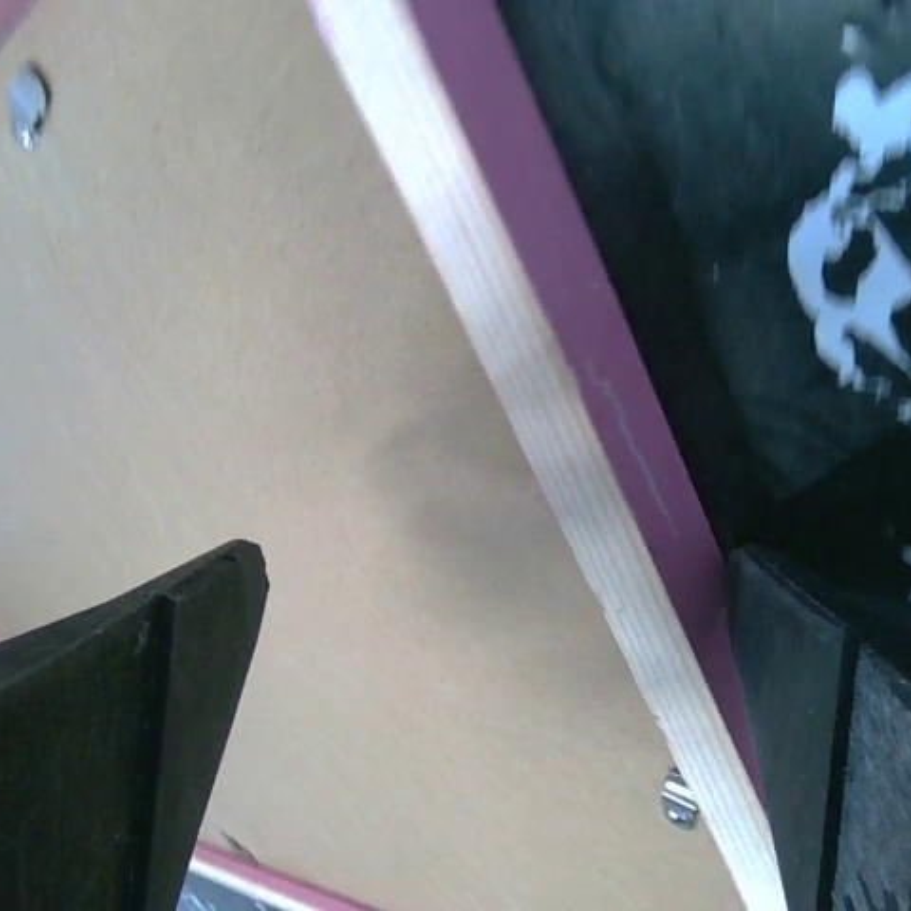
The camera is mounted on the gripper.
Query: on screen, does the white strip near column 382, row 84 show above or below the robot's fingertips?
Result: The white strip near column 382, row 84 appears above the robot's fingertips in the photo.
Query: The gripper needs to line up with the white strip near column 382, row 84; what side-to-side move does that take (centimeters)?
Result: Taken left-right from the claw, the white strip near column 382, row 84 is located 1.4 cm left.
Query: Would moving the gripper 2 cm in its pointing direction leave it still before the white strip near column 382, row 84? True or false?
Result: true
